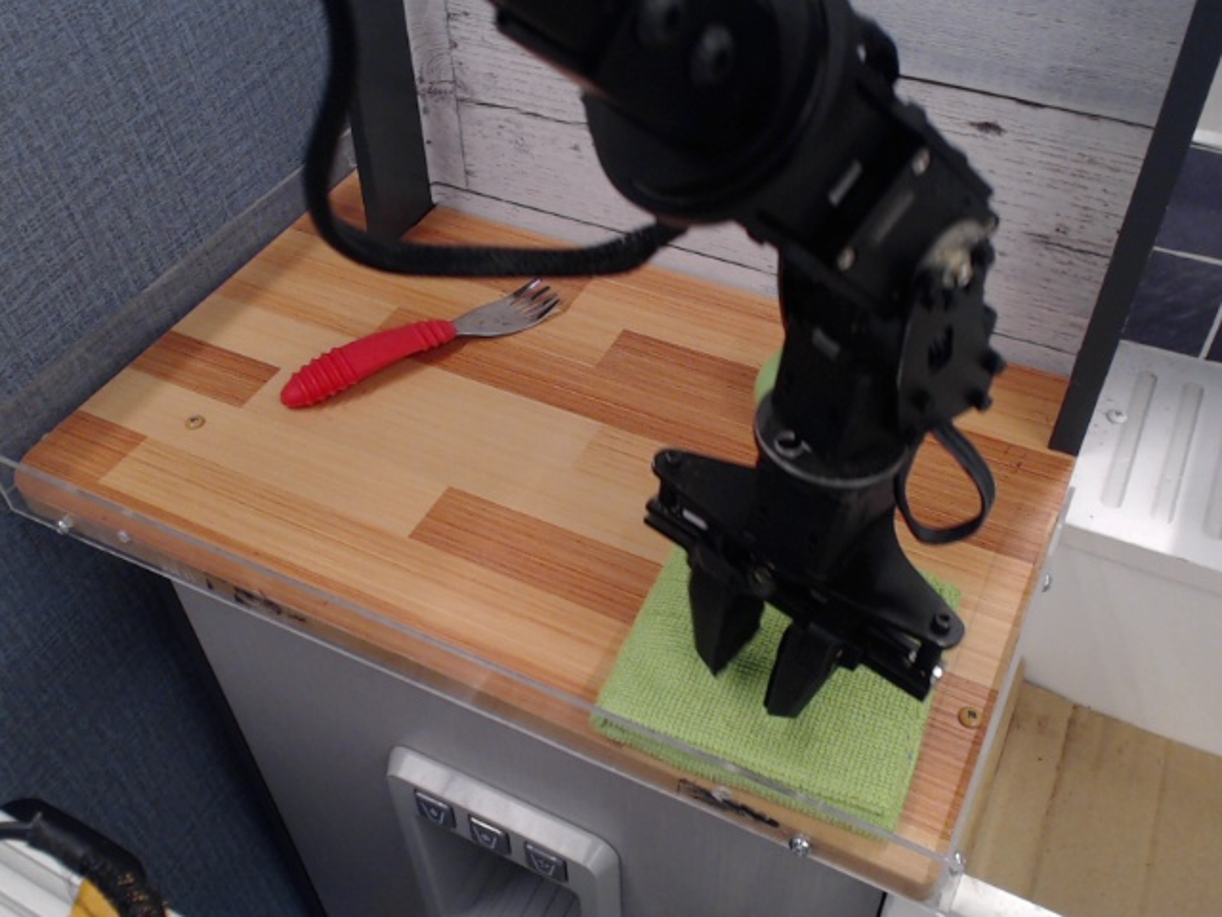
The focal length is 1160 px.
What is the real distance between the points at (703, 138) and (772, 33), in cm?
1.9
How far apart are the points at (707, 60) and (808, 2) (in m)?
0.02
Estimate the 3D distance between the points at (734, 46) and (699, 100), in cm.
0.9
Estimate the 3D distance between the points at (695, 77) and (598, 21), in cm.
2.1
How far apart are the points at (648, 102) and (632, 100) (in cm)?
0.3
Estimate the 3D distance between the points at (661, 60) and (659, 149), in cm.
2.2
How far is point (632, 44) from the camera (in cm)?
16.5
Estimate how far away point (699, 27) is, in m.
0.17
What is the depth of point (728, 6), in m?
0.17
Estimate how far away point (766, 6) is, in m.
0.18
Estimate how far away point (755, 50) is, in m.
0.18
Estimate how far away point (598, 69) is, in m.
0.16
